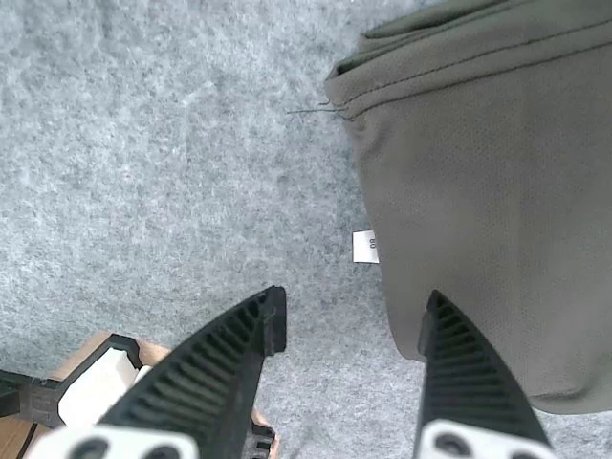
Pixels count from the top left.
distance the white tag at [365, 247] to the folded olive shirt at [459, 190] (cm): 5
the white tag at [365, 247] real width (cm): 1
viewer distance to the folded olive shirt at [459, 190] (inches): 7
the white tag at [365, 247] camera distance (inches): 8
